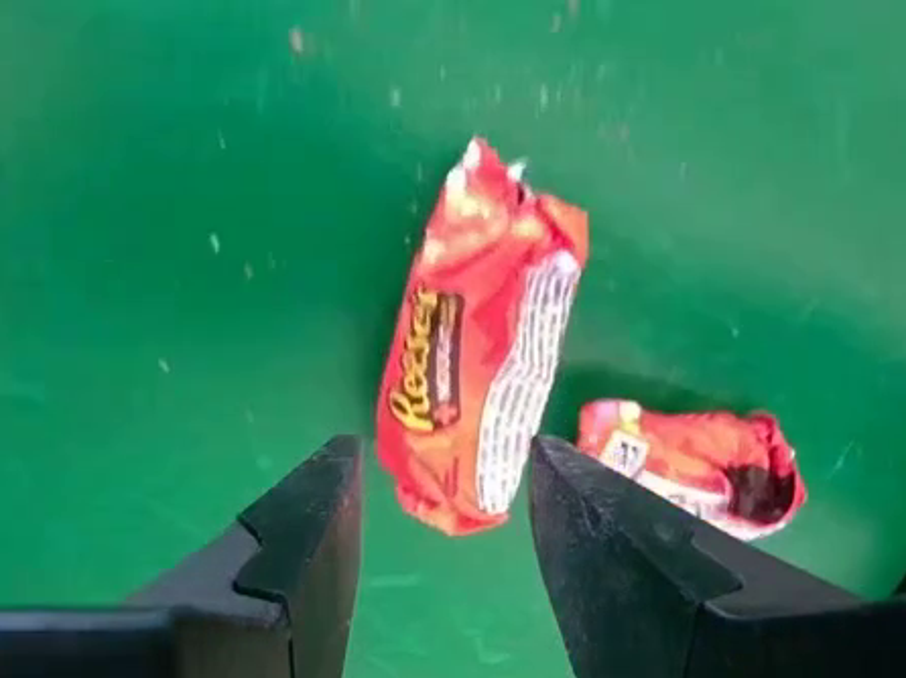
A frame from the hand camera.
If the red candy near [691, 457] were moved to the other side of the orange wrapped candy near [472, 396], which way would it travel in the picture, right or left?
Left
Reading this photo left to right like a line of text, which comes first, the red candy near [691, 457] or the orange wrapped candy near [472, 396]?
The orange wrapped candy
